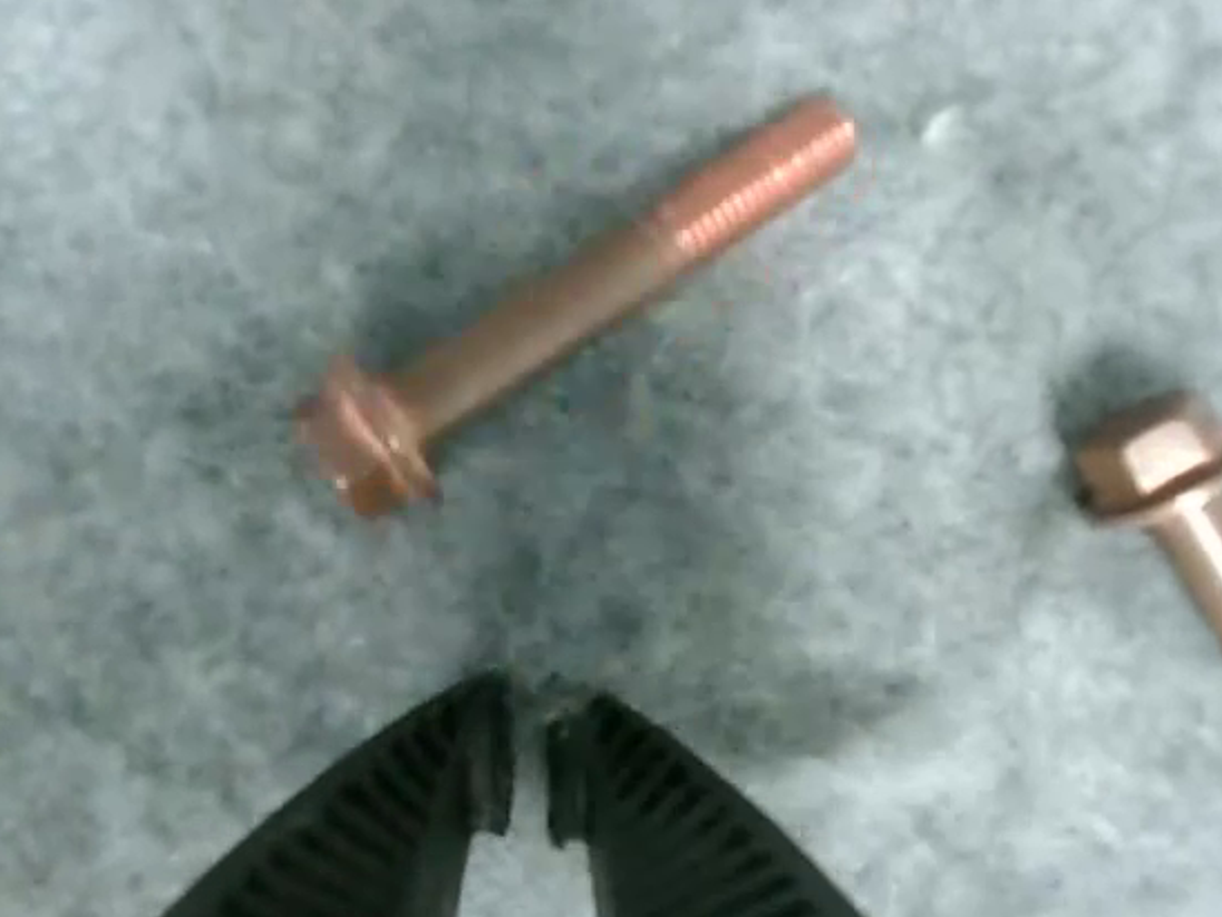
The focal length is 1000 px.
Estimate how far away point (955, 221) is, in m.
0.122
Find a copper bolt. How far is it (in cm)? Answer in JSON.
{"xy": [373, 427], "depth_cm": 10.5}
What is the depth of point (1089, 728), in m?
0.122
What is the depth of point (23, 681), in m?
0.112
